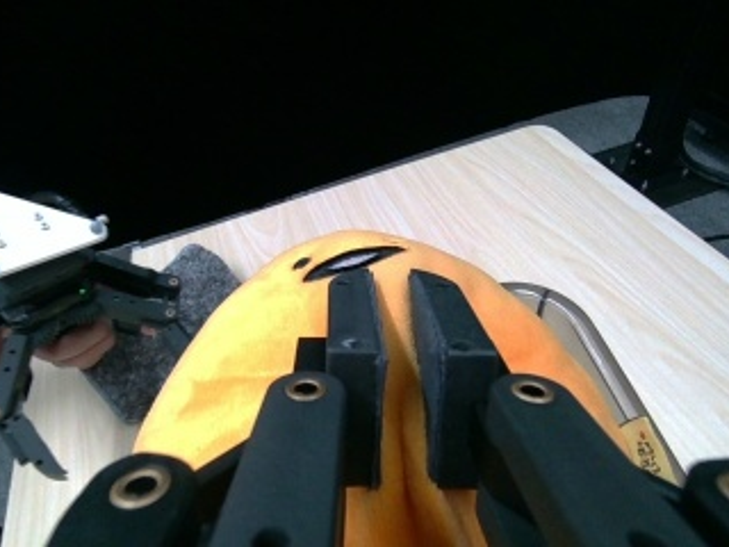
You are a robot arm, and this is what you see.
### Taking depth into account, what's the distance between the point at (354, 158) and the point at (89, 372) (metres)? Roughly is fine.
0.91 m

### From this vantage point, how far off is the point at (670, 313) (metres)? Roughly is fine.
Close to 0.40 m.

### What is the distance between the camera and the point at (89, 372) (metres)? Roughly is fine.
Maybe 0.37 m.

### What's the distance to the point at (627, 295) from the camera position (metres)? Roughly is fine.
0.42 m from the camera.

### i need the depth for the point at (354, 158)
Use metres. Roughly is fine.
Its depth is about 1.19 m.

